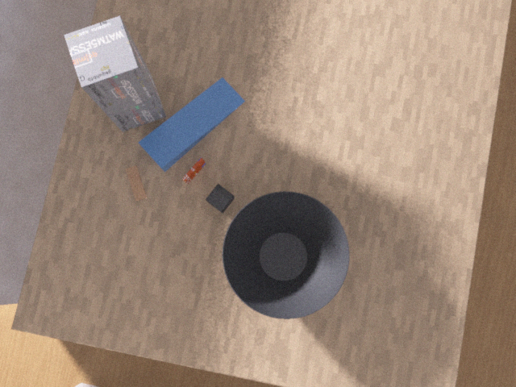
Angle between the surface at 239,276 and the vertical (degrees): 30
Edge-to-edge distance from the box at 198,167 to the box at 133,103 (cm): 11.3
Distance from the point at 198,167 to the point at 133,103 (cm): 16.6
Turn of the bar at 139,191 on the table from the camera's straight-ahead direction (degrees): 18
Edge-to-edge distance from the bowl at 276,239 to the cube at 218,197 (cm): 5.7
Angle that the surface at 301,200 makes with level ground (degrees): 65
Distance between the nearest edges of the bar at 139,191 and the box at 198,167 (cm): 7.6
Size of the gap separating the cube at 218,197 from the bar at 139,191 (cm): 11.3
